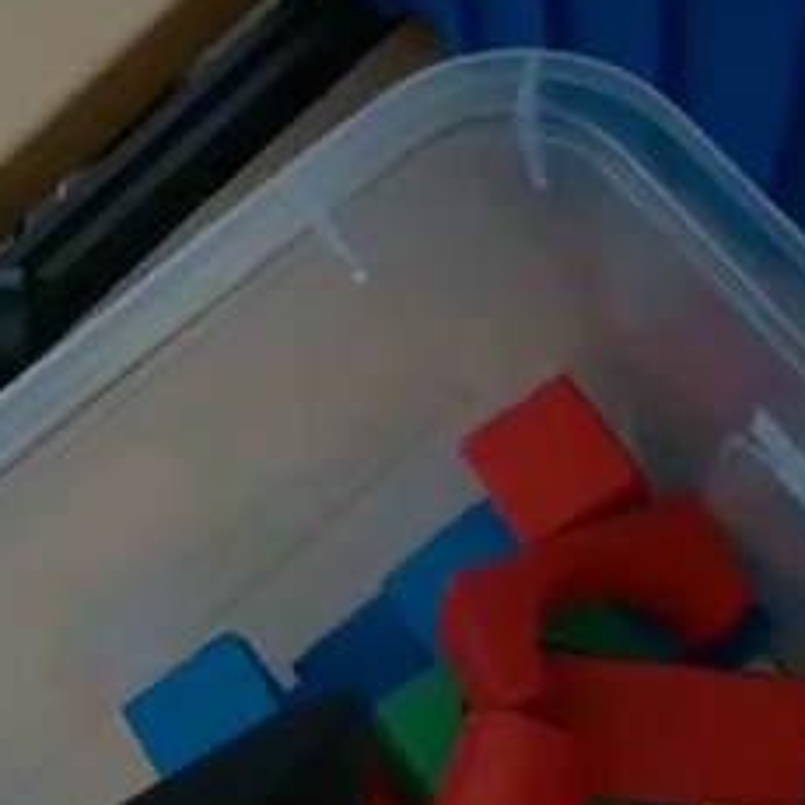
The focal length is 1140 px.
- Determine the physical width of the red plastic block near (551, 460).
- It's about 2.9 centimetres across.
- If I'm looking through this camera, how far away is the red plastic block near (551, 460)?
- 24.5 centimetres from the camera.
